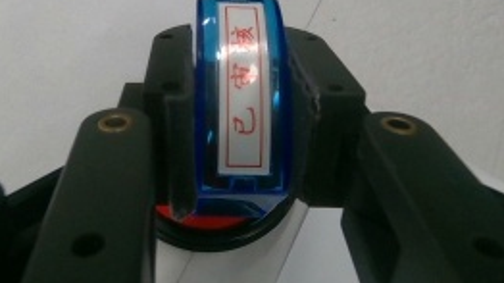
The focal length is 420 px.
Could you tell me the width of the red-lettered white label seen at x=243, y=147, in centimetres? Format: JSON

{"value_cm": 1.1}

